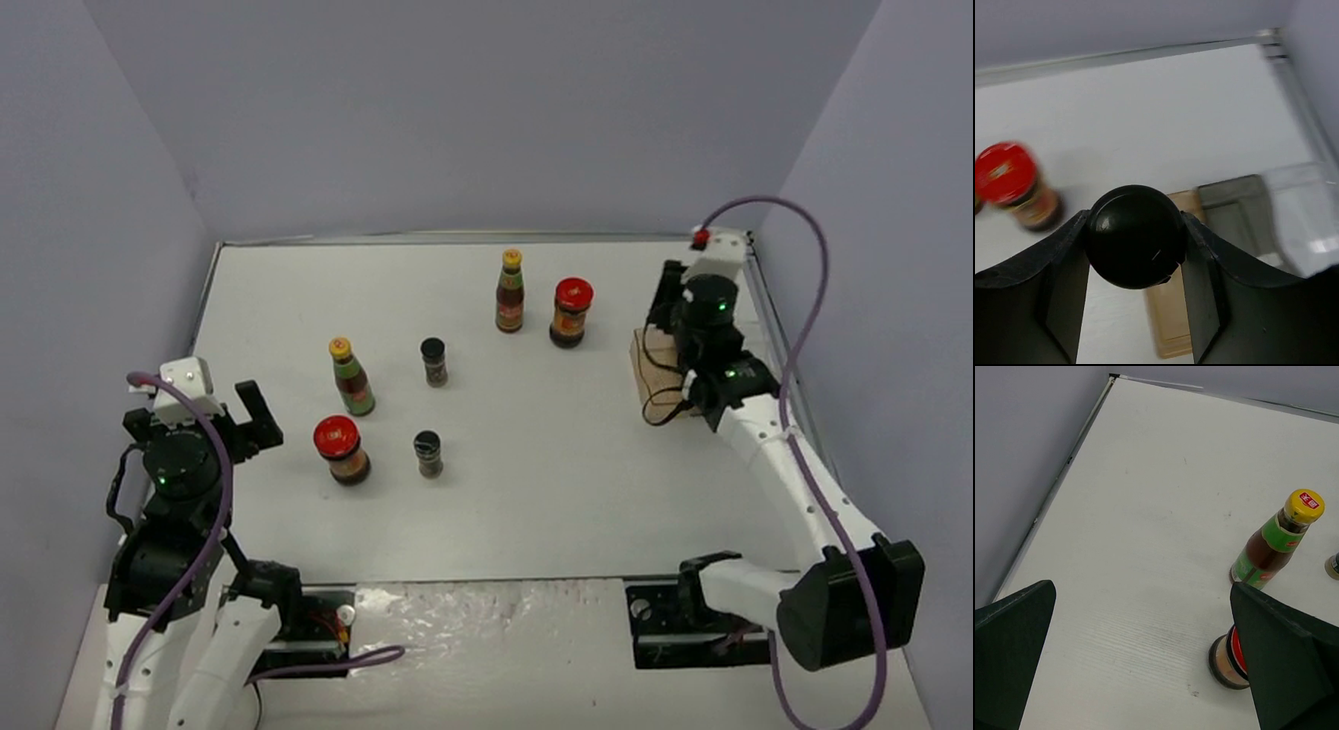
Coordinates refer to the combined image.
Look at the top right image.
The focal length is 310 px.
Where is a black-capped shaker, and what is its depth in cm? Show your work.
Pixel: (1134, 236)
Opposite edges: (1135, 185), (1135, 289)
Apparent size = 289 - 185 = 104 px
True size ≈ 4.2 cm
Distance from the camera = focal length · true size / apparent size = 310 · 4.2 / 104 = 12.5 cm
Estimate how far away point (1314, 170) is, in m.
0.431
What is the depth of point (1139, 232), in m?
0.124
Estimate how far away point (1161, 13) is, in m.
0.498
